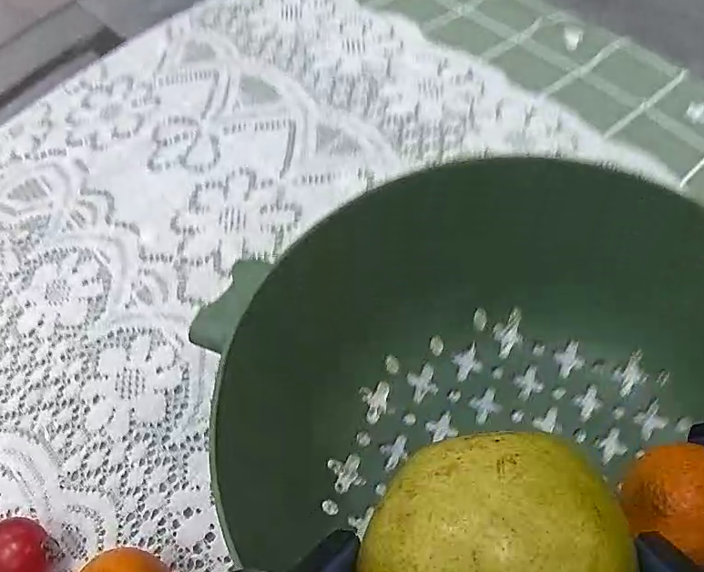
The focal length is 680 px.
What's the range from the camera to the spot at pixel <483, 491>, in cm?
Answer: 12.7
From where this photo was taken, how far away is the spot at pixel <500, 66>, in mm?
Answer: 401
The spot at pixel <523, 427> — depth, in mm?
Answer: 261
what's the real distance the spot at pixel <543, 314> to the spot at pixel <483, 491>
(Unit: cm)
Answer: 16.4
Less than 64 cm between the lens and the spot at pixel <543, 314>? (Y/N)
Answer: Y
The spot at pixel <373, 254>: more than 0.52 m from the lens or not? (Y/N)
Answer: N
